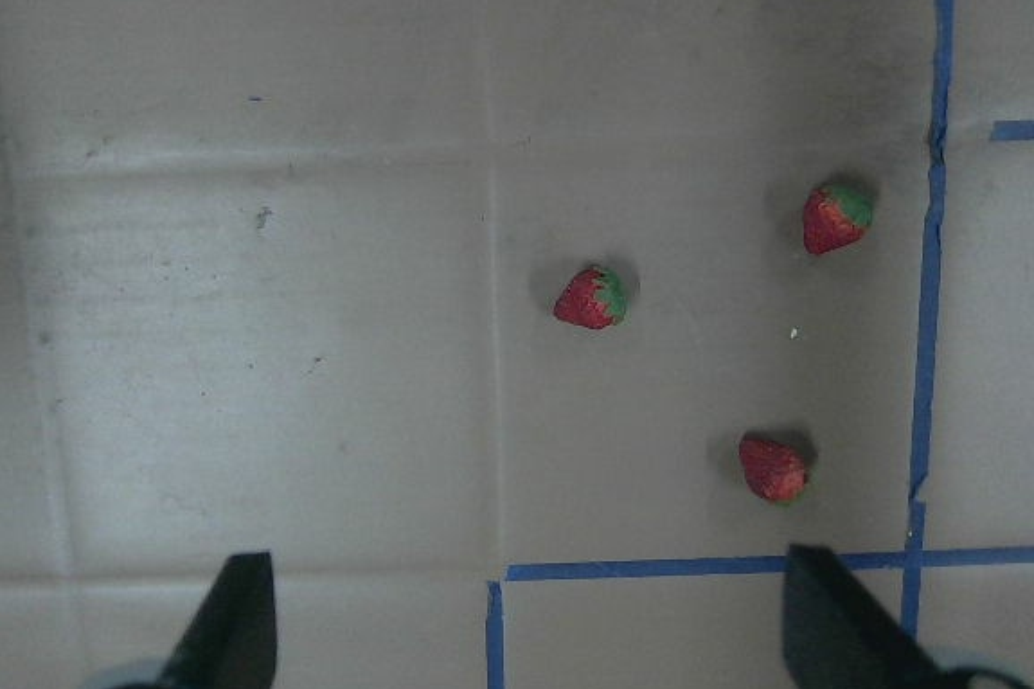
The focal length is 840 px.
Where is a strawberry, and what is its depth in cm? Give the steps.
Pixel: (592, 303)
Endpoints: (560, 297), (624, 297)
Apparent size = 624 - 560 = 64 px
Physical size ≈ 3.3 cm
Depth = focal length · physical size / apparent size = 840 · 3.3 / 64 = 43.3 cm
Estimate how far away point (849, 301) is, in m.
0.45
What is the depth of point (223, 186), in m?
0.44
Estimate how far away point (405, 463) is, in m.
0.46
